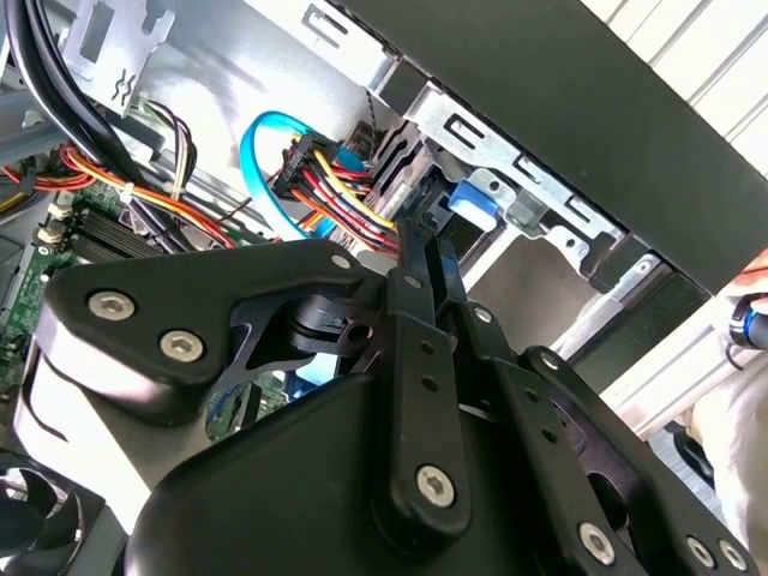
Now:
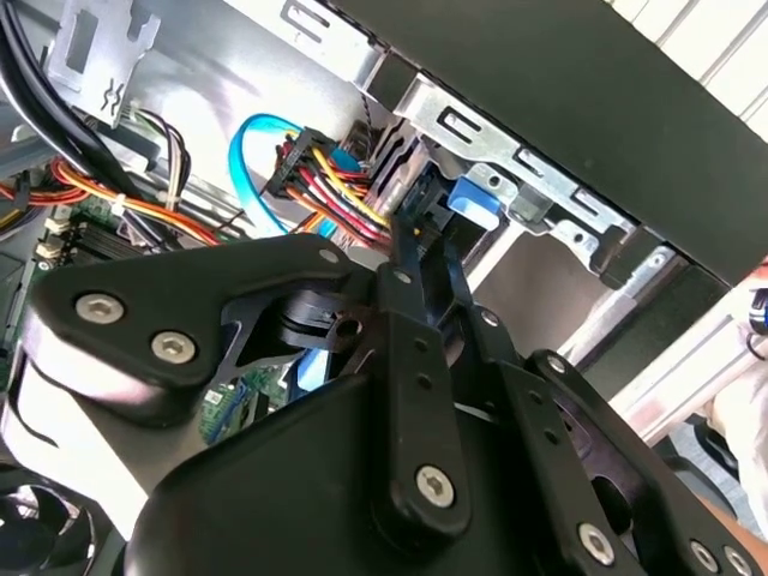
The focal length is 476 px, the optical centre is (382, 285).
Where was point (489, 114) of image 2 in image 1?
[492, 123]
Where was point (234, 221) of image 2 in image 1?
[235, 214]
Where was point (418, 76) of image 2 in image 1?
[428, 83]
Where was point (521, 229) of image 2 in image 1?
[517, 233]
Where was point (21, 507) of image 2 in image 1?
[9, 489]
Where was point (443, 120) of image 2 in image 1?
[449, 126]
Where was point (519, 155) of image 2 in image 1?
[518, 162]
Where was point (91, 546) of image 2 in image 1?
[78, 531]
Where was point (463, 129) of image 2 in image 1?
[468, 135]
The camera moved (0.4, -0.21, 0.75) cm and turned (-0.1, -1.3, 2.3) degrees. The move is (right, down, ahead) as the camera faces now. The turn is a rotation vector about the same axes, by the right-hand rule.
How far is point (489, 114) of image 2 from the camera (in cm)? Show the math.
In image 1: (492, 123)
Lens distortion: small
Without the rotation = (492, 123) rotated by (0.1, 1.3, -2.3) degrees = (497, 117)
Disparity in x = 497 - 489 = 8 px, too small to triangulate
Depth by eye: about 12.3 cm
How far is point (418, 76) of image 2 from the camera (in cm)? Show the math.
In image 1: (428, 83)
Lens distortion: small
Without the rotation = (428, 83) rotated by (0.1, 1.3, -2.3) degrees = (431, 80)
Disparity in x = 431 - 418 = 13 px
Pixels from centre = 431 - 382 = 49 px
Depth = (focal length * move right - pixels from centre * move ahead) / disparity = (476 * 0.4 - 49 * 0.75) / 13 = (190.4 - 36.75) / 13 = 153.65 / 13 = 11.8 cm
